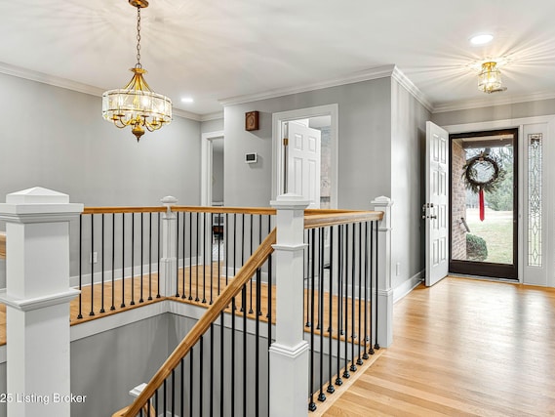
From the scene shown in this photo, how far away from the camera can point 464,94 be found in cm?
466

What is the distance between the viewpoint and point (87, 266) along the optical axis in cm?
462

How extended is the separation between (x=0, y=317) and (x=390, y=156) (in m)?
3.87

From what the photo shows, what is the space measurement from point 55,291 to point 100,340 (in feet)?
9.43

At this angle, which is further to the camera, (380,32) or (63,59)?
(63,59)

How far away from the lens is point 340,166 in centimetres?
417

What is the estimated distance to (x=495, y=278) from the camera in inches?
201

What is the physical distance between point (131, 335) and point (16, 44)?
2.83 metres

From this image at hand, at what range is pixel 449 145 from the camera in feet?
17.4

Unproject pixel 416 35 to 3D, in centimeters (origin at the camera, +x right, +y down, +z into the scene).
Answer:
(116, -143, 304)

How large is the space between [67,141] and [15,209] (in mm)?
4175

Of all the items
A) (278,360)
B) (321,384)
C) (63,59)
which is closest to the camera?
(278,360)

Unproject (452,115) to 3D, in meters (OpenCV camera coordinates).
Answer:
(2.47, -1.31, 5.16)

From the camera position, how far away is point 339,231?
2.19m

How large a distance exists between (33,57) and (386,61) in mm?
3429

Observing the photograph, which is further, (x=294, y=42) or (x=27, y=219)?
(x=294, y=42)

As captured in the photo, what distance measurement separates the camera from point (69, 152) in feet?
14.6

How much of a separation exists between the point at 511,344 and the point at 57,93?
204 inches

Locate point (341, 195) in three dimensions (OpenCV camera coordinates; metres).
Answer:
(0.73, -0.14, 4.16)

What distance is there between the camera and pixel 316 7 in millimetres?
2633

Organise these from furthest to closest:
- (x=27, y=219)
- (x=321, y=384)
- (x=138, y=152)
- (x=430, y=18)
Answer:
1. (x=138, y=152)
2. (x=430, y=18)
3. (x=321, y=384)
4. (x=27, y=219)

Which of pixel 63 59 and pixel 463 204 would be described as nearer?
pixel 63 59

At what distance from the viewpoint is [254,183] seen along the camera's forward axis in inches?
191
